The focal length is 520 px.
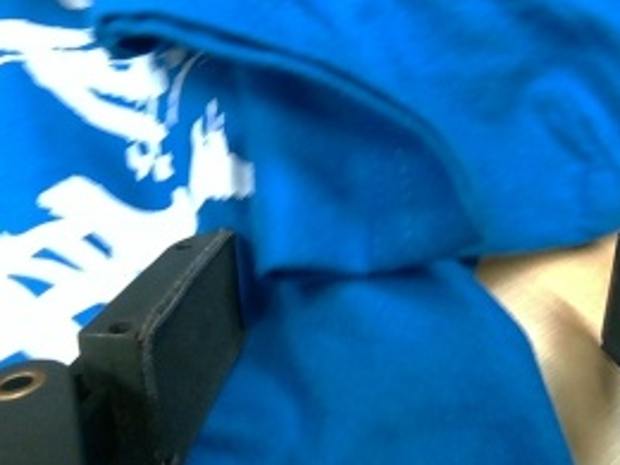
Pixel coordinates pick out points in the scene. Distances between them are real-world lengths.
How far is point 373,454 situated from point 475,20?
100 mm

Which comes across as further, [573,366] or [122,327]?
[573,366]

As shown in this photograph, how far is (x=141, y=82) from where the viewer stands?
0.12m

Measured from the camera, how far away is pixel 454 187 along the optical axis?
9.3 centimetres

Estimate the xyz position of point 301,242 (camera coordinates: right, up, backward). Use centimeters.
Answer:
(-0.1, -0.2, -9.5)

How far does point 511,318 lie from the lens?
0.312 feet

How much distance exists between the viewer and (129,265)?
0.331 feet

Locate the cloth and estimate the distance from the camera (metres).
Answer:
[470,58], 0.121 metres

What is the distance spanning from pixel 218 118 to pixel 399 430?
0.236ft

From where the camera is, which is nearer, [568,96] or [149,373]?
[149,373]

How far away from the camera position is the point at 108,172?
0.11 m

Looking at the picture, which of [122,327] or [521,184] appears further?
[521,184]

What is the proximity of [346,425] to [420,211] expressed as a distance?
40mm

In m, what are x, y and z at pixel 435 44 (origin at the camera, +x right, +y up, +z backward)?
(0.031, 0.046, -0.122)

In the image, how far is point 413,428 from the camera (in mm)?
82

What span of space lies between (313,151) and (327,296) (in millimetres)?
28

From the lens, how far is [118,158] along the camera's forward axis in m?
0.11

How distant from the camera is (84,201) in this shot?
107mm
